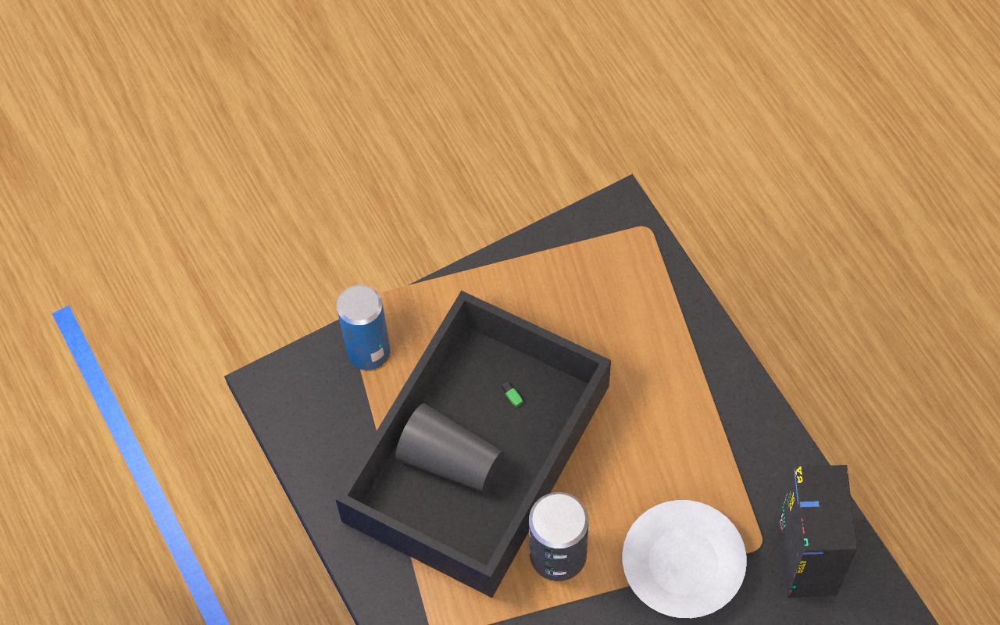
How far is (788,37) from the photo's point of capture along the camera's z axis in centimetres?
333.3

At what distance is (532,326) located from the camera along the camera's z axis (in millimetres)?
2252

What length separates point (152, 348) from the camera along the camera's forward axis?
309.2 centimetres

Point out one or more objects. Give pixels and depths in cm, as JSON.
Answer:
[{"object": "plate", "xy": [684, 558], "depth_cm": 219.4}, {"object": "plug", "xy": [512, 394], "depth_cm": 228.1}]

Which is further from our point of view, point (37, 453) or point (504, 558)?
point (37, 453)

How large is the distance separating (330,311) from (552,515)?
1096mm

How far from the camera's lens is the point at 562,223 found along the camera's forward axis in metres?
2.401

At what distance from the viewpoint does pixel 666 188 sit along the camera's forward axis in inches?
126.10

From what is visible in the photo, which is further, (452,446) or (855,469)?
(855,469)

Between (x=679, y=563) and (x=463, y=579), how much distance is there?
0.818ft

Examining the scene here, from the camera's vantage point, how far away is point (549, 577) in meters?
2.178

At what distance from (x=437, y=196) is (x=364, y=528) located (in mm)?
1099

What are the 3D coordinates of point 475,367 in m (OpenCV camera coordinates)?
(-0.030, 0.067, 2.309)

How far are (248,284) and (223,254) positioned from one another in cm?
7.3

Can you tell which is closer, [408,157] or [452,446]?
[452,446]

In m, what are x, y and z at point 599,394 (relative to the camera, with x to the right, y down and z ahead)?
(0.118, 0.098, 2.260)

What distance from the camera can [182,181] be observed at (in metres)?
3.230

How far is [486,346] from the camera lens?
232.1 centimetres
